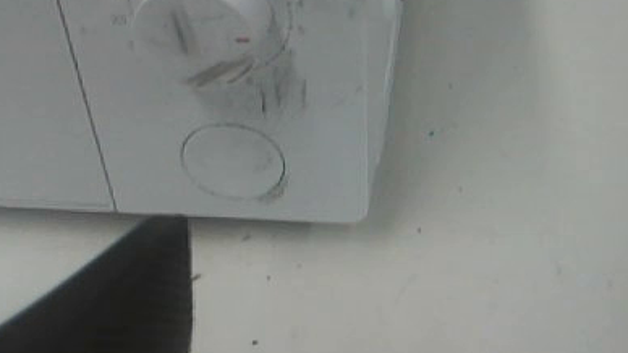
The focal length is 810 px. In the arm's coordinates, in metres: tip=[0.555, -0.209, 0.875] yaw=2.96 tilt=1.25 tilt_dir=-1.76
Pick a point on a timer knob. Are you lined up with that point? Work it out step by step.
Timer knob: pixel (203, 25)
Spot straight below the gripper: below the picture
Gap right in the picture ~ -0.058 m
Gap up in the picture ~ 0.112 m
Picture right, in the arm's axes = (cos(yaw), sin(yaw)) = (cos(2.96), sin(2.96)) = (-0.984, 0.181)
Picture up, in the arm's axes = (-sin(yaw), cos(yaw)) = (-0.181, -0.984)
Move = gap right * picture right + gap up * picture up = -0.058 * (-0.984, 0.181) + 0.112 * (-0.181, -0.984) = (0.037, -0.121) m
Target = tip + move = (0.555, -0.209) + (0.037, -0.121) = (0.592, -0.330) m
Length of the move = sqrt(0.037**2 + (-0.121)**2) = 0.127 m
Lined up (within 0.02 m)? 0.127 >= 0.02, so no
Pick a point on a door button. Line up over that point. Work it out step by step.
Door button: pixel (235, 162)
Spot straight below the gripper: below the picture
Gap right in the picture ~ -0.056 m
Gap up in the picture ~ 0.123 m
Picture right, in the arm's axes = (cos(yaw), sin(yaw)) = (cos(2.96), sin(2.96)) = (-0.984, 0.181)
Picture up, in the arm's axes = (-sin(yaw), cos(yaw)) = (-0.181, -0.984)
Move = gap right * picture right + gap up * picture up = -0.056 * (-0.984, 0.181) + 0.123 * (-0.181, -0.984) = (0.033, -0.131) m
Target = tip + move = (0.555, -0.209) + (0.033, -0.131) = (0.588, -0.340) m
Length of the move = sqrt(0.033**2 + (-0.131)**2) = 0.135 m
Lined up before the move (within 0.02 m)? 0.135 >= 0.02, so no
